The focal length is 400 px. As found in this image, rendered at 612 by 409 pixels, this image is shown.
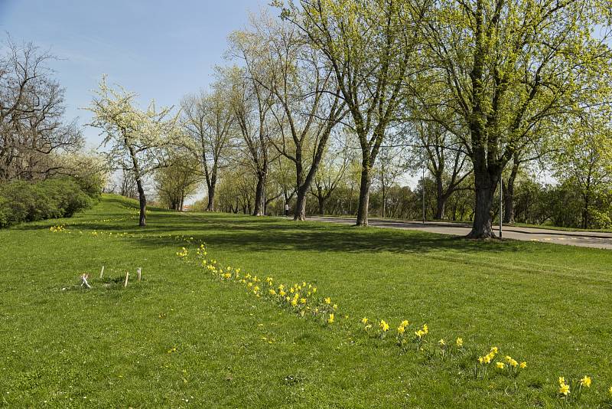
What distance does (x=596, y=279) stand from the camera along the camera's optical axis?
37.9 feet

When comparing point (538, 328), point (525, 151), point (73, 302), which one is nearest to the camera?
point (538, 328)

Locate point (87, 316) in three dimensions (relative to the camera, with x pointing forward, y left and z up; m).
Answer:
(7.85, 4.32, -2.22)

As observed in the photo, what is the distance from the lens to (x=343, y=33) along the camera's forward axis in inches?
1016

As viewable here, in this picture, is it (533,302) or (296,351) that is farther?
(533,302)

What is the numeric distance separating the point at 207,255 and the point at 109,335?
8.33 m

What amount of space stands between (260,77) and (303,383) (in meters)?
36.0

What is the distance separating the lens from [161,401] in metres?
4.72

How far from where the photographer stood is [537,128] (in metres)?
18.8

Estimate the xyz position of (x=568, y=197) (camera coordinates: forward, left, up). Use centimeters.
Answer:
(4778, -3166, 78)

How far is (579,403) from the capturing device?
15.1ft

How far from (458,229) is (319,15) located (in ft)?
61.7

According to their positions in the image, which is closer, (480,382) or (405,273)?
(480,382)

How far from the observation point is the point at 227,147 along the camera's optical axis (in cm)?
4662

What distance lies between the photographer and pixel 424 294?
9.62 m

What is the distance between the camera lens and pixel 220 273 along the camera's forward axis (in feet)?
38.1

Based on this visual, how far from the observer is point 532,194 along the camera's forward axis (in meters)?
54.9

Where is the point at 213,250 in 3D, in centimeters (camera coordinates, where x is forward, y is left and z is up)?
(1634, 383, -191)

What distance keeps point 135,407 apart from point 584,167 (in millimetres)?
20508

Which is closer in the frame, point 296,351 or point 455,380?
point 455,380

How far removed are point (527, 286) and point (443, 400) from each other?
7323mm

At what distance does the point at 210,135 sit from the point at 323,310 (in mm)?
46026

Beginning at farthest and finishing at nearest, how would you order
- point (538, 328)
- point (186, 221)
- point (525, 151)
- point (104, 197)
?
point (104, 197), point (186, 221), point (525, 151), point (538, 328)
